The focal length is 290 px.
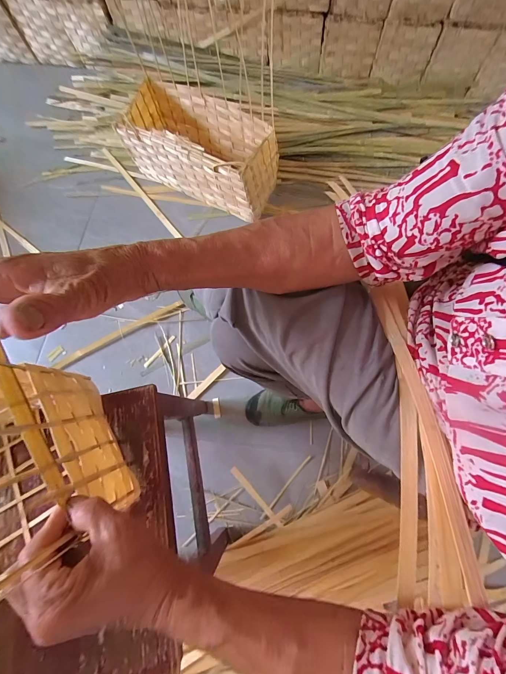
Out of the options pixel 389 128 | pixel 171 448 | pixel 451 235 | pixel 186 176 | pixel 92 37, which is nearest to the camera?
pixel 451 235

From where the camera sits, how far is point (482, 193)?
179mm

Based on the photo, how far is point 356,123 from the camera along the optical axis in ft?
3.123

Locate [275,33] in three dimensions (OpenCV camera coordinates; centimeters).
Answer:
(8.1, -104.8, 96.2)

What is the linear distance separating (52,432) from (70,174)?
107.0 cm

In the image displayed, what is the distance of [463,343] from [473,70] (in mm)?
1310

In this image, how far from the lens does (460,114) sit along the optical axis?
920 millimetres

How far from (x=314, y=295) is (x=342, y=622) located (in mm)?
280

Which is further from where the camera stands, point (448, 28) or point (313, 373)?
point (448, 28)

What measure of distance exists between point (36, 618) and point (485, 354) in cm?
37.1

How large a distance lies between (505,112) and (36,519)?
603 millimetres

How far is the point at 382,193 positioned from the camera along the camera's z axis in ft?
0.825

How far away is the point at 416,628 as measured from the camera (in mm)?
233

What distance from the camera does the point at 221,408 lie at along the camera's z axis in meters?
0.784

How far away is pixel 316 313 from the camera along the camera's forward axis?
30.4 centimetres

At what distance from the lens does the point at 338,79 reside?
98.9 cm

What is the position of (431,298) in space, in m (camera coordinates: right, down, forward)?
(0.205, -0.045, 0.319)

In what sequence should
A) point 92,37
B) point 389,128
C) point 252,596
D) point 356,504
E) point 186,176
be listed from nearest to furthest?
point 252,596
point 356,504
point 186,176
point 389,128
point 92,37

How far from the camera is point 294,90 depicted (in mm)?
983

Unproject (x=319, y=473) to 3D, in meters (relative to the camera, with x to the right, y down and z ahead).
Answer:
(0.165, 0.328, 0.720)

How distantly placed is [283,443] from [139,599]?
0.551 meters

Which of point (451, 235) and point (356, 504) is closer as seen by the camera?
point (451, 235)

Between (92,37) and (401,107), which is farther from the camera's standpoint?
(92,37)
